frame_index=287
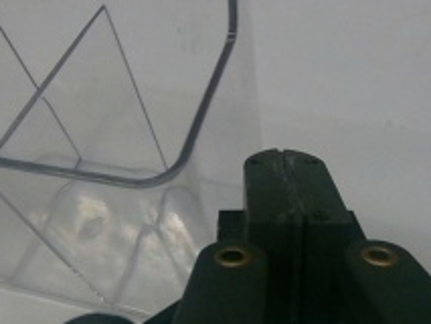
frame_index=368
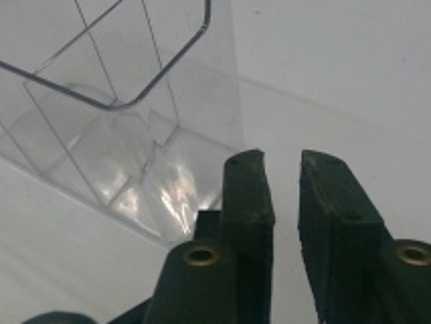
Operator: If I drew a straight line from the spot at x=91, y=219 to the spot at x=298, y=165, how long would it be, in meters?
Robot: approx. 0.100 m
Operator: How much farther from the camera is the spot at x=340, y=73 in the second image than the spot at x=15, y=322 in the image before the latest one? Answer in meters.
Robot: 0.084 m
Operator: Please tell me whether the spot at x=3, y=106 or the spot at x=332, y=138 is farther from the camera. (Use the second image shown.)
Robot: the spot at x=332, y=138
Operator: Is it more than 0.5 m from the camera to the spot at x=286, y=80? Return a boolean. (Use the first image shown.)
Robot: false
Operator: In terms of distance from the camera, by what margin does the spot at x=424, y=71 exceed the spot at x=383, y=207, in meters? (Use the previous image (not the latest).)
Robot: approx. 0.041 m
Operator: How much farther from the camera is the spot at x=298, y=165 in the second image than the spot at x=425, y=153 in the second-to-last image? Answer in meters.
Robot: 0.032 m
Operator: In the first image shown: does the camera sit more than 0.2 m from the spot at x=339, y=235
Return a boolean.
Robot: false
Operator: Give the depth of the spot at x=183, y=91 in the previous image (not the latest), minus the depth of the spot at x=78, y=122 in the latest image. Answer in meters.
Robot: 0.075 m
